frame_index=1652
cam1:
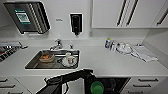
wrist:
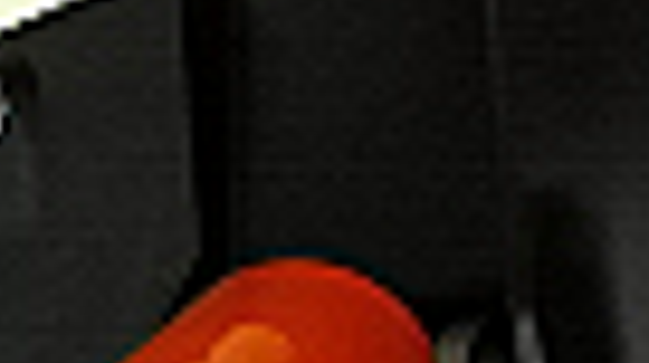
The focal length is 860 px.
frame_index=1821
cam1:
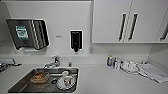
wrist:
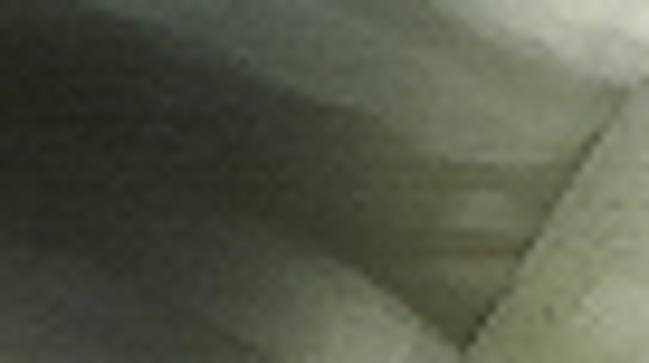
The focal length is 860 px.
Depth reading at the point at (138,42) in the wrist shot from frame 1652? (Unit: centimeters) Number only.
55.2

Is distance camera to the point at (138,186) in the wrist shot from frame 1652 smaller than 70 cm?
Yes

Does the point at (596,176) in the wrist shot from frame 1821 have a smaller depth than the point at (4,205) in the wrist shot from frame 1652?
No

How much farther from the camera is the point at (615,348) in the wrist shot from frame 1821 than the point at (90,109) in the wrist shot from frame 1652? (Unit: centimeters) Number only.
15.2

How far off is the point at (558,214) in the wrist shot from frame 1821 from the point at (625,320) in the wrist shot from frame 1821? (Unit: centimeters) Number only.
10.5

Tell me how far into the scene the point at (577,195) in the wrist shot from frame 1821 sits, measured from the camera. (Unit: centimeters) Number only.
73.8

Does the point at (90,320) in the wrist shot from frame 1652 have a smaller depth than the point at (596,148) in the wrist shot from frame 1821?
Yes

